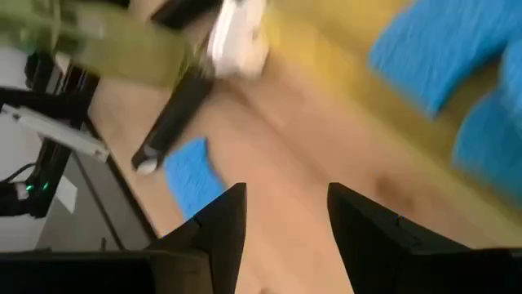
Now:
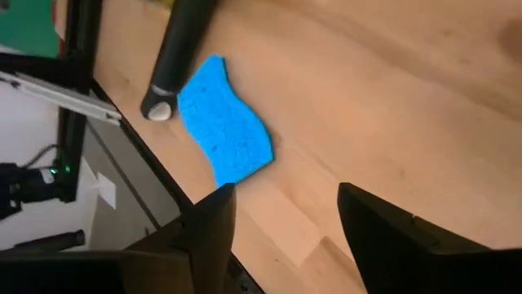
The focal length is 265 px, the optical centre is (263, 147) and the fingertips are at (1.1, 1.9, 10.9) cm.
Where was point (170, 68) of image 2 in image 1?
[162, 133]
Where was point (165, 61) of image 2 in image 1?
[160, 128]
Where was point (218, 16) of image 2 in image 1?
[206, 106]
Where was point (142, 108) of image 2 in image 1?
[133, 160]
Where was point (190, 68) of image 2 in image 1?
[177, 139]
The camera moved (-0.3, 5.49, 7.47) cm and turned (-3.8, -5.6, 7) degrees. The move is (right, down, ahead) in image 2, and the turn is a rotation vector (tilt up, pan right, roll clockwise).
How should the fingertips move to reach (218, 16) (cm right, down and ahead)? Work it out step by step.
In image 1: (206, 106)
Lens distortion: small
Without the rotation = (206, 106) rotated by (3.8, 5.6, -7) degrees = (226, 94)
Shift in y = 94 - 16 = 78 px
Pixels from centre = 94 - 147 = -53 px
Depth = (focal length * move down - pixels from centre * move ahead) / shift = (265 * 5.49 - (-53) * 7.47) / 78 = (1454.85 - (-395.91)) / 78 = 1850.76 / 78 = 23.7 cm
Right of the camera = (x - centre x) * depth / focal length = (218 - 263) * 23.7 / 265 = -4.0 cm
Down from the camera = (y - centre y) * depth / focal length = (16 - 147) * 23.7 / 265 = -11.7 cm
Offset = (right, down, depth) - fingertips = (-4.0, -11.7, 23.7) - (1.1, 1.9, 10.9) = (-5.1, -13.6, 12.8) cm
Between the fingers? no
